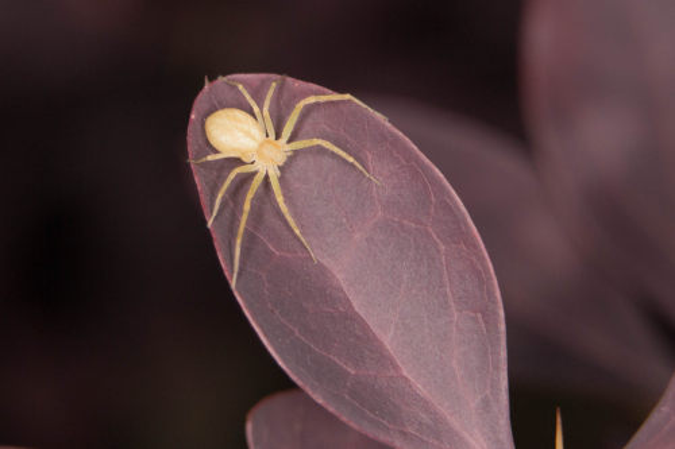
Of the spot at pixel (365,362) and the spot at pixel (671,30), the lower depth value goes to the spot at pixel (365,362).
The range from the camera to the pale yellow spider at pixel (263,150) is 7.9 cm.
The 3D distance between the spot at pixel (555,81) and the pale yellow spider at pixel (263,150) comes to 2.4 cm.
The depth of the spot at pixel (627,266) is 9.0 cm.
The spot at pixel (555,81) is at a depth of 9.1 cm.
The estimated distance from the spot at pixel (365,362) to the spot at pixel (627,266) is 3.1 cm.
